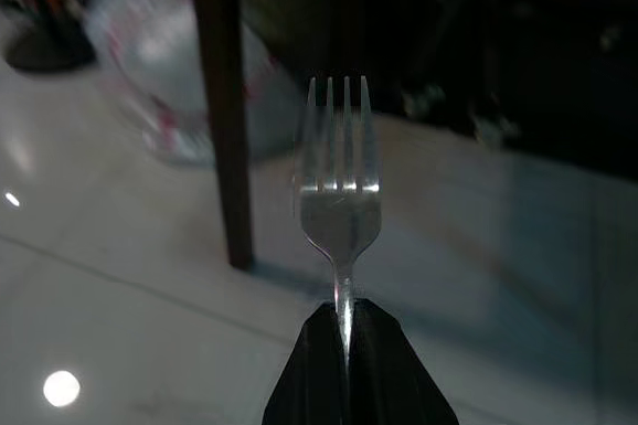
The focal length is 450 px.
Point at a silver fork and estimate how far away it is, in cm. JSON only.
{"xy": [340, 203], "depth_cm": 12.7}
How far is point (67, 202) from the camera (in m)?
1.01
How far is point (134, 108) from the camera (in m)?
1.09
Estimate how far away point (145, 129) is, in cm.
109.2
